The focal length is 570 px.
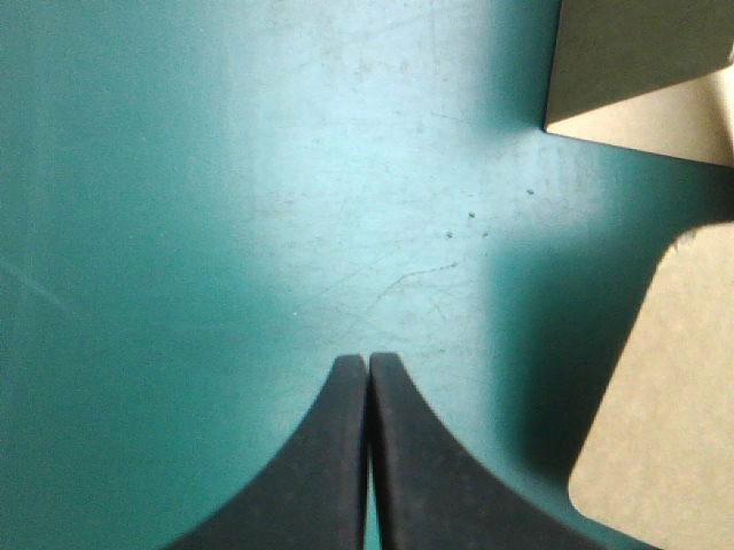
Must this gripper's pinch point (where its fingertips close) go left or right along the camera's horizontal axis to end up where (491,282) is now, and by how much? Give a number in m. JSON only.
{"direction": "right", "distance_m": 0.057}

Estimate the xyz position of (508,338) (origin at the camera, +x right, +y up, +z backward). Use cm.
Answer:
(6.7, -4.2, -26.0)

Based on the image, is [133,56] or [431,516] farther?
[133,56]

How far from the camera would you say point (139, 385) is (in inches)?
8.92

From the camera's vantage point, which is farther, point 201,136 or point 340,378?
point 201,136

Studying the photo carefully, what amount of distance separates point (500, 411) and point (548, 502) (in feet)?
0.162

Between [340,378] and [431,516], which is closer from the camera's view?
[431,516]

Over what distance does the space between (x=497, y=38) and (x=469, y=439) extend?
0.594 feet

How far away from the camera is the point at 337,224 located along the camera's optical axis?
242 mm

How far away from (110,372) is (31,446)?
0.039m

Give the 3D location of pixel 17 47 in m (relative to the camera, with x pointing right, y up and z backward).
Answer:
(-0.129, 0.075, -0.214)

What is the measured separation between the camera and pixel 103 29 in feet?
0.724

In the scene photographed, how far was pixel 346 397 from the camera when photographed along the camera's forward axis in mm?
96

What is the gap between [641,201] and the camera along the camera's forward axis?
0.899 feet

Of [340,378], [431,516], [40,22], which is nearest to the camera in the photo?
[431,516]

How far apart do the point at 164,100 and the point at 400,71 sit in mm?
99

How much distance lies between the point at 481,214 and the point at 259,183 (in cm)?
9.9

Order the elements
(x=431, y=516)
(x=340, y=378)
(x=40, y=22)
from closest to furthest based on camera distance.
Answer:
(x=431, y=516) < (x=340, y=378) < (x=40, y=22)

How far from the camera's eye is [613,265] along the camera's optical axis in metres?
0.271

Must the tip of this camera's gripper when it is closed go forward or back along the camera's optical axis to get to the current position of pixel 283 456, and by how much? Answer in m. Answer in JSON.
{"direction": "back", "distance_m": 0.041}

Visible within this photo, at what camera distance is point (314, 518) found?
6.3cm

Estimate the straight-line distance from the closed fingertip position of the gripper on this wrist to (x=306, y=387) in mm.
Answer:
125

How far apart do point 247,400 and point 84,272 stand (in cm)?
8.2

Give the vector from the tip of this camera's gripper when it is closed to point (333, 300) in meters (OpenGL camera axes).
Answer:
(-0.014, 0.008, -0.122)

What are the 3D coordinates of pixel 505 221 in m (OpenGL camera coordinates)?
(0.065, 0.011, -0.259)

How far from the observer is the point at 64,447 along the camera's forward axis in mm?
221

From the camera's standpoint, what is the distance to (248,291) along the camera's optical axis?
0.769 ft
